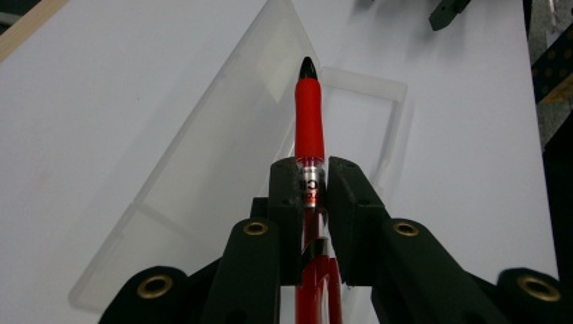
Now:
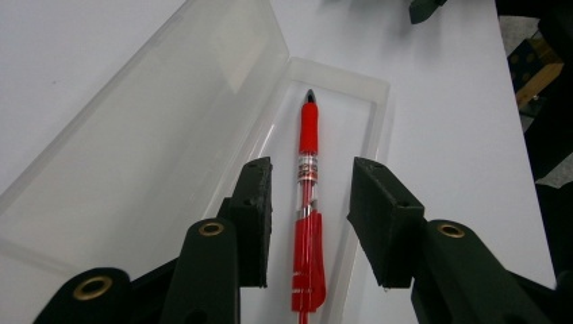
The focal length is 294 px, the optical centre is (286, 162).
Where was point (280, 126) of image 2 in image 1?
hidden
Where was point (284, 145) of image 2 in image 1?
hidden
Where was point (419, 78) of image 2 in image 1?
[439, 78]
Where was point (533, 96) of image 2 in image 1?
out of view
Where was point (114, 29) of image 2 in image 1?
[177, 49]
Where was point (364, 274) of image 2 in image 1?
hidden
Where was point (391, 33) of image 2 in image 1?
[415, 35]
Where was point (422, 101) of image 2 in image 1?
[440, 100]
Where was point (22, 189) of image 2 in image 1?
[152, 181]
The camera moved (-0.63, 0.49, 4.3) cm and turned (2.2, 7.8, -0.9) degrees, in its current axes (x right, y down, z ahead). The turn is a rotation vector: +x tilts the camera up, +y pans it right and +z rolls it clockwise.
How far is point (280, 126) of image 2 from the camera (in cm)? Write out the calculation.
Same point in image 1: hidden, so can't triangulate
Depth by eye ~ 20.0 cm
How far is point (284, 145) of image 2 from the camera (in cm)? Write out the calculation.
Same point in image 1: hidden, so can't triangulate
Depth by eye ~ 19.2 cm
